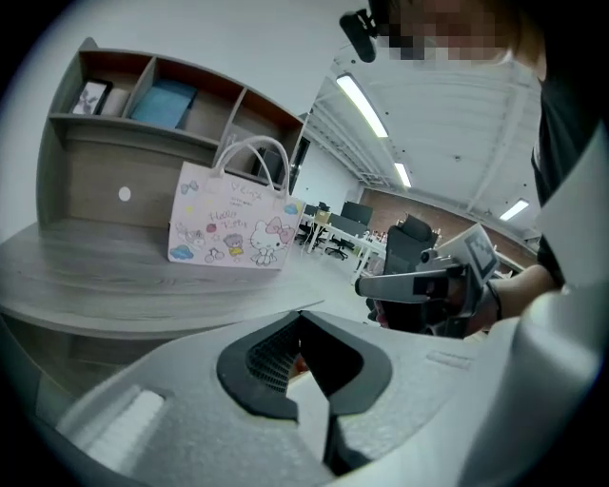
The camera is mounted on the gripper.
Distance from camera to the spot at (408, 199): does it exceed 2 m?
Yes.
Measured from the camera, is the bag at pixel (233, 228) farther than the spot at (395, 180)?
No.
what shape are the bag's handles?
curved arches
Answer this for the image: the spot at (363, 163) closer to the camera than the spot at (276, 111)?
No.
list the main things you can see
tote bag, desk with shelves, gripper jaws, person, office chairs, ceiling lights
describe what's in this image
A wide-angle gripper view shows a pale pink Hello Kitty bag standing on a wooden desk with shelves, with a person at the right and an office behind.
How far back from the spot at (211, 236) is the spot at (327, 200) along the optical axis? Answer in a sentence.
It's 4.15 m farther away.
